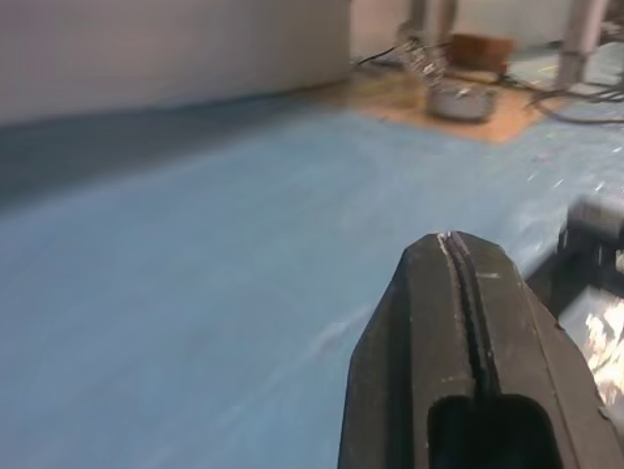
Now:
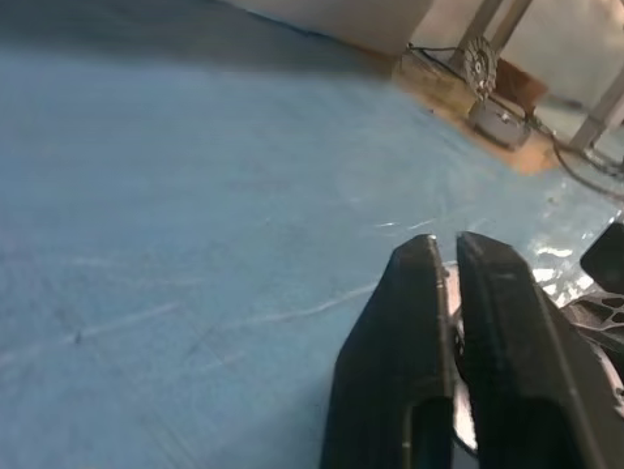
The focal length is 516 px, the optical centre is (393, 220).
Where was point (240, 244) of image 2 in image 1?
[136, 373]
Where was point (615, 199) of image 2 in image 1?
[614, 124]
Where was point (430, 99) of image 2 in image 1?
[383, 107]
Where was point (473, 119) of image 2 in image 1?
[430, 108]
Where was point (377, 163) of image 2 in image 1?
[319, 204]
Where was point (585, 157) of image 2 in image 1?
[573, 94]
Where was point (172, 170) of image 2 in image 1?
[63, 315]
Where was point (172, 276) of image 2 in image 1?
[43, 449]
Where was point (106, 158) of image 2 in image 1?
out of view
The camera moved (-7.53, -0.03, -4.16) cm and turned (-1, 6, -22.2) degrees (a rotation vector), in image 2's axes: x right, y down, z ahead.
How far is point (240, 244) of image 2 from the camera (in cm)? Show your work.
In image 1: (136, 373)
Lens distortion: small
Corrected for the turn = (136, 373) rotated by (1, -6, 22.2) degrees = (26, 247)
Parallax in x = 26 - 240 = -214 px
Pixels from centre = 26 - 393 = -367 px
Depth = (focal length * move right - pixels from centre * move ahead) / parallax = (516 * (-7.53) - (-367) * (-4.16)) / (-214) = (-3885.48 - 1526.72) / (-214) = -5412.2 / (-214) = 25.3 cm
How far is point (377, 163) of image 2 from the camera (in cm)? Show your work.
In image 1: (319, 204)
Lens distortion: small
Corrected for the turn = (319, 204) rotated by (1, -6, 22.2) degrees = (278, 157)
Parallax in x = 278 - 377 = -99 px
Pixels from centre = 278 - 393 = -115 px
Depth = (focal length * move right - pixels from centre * move ahead) / parallax = (516 * (-7.53) - (-115) * (-4.16)) / (-99) = (-3885.48 - 478.4) / (-99) = -4363.88 / (-99) = 44.1 cm
